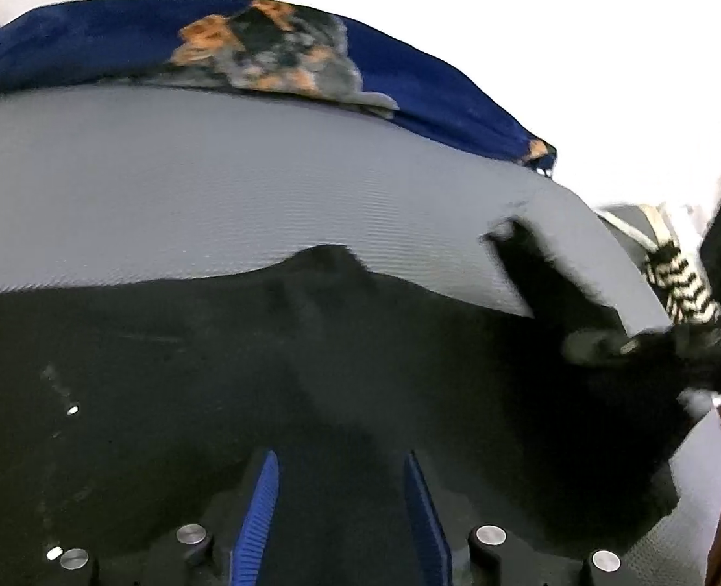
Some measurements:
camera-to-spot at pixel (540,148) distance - 64 cm
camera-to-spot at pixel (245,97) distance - 42 cm
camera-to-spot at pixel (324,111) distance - 46 cm
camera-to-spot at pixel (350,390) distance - 20 cm
